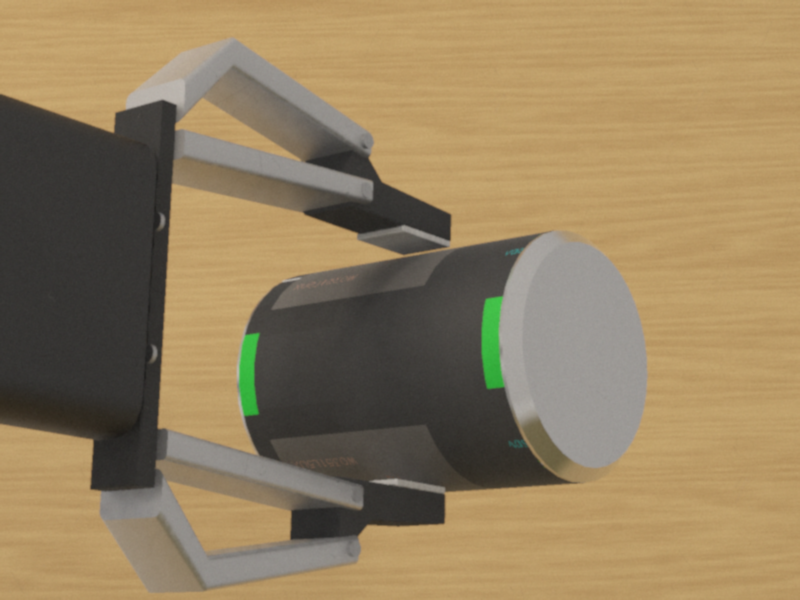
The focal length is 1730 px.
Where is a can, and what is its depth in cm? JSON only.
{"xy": [450, 367], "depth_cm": 48.8}
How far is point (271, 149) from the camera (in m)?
1.68
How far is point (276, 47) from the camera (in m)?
1.72
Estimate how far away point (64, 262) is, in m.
0.41
